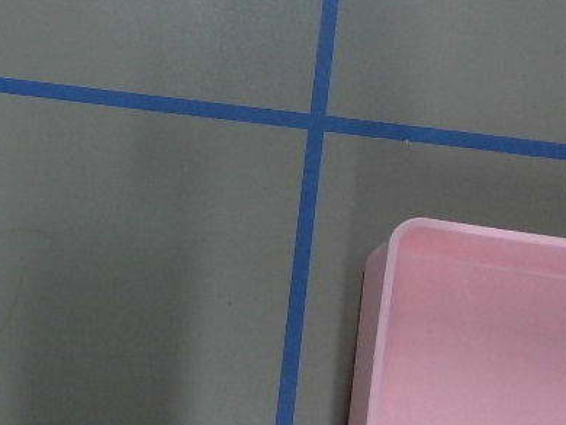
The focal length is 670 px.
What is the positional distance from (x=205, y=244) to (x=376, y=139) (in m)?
0.126

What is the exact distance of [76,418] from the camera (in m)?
0.398

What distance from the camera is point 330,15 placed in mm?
433

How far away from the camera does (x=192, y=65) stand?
424mm

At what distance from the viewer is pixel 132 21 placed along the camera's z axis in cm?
42.3

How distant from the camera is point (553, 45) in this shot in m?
0.442

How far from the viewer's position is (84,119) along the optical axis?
0.415 meters

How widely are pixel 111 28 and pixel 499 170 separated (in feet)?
0.863

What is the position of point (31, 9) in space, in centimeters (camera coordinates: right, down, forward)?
(-16.5, -13.3, 41.9)

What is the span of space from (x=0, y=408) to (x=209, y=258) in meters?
0.153

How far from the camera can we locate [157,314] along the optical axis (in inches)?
16.06

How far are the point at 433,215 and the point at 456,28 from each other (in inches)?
4.84

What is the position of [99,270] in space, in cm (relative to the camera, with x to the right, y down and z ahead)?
(-11.3, 3.6, 40.7)

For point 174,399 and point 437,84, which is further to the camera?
point 437,84

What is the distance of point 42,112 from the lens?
41.3 cm

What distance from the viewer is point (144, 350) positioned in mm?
405

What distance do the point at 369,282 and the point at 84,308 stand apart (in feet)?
0.560

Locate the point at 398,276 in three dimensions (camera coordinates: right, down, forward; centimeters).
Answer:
(6.9, 3.8, 41.7)

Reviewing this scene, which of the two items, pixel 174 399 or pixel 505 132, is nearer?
pixel 174 399

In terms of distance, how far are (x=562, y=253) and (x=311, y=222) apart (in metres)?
0.142
